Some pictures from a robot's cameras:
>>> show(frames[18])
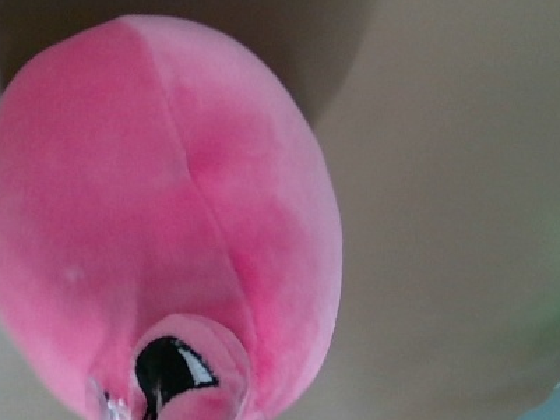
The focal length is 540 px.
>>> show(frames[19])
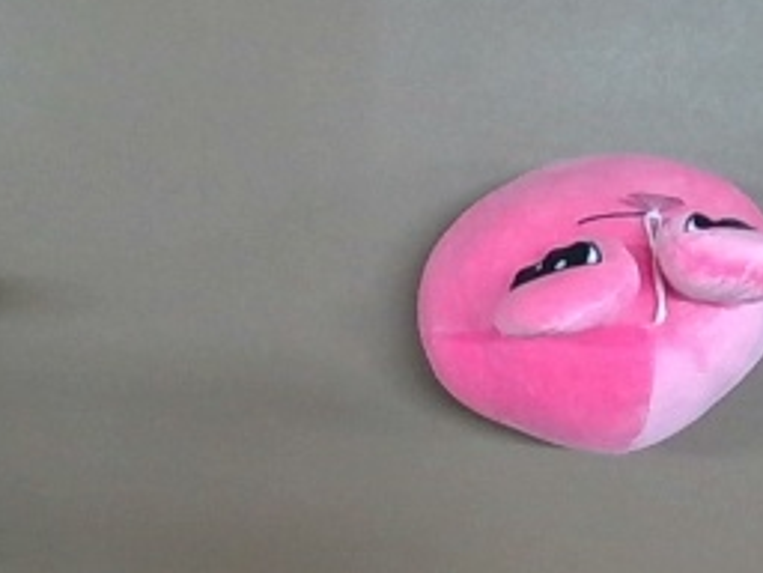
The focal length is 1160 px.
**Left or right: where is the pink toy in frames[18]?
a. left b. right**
a.

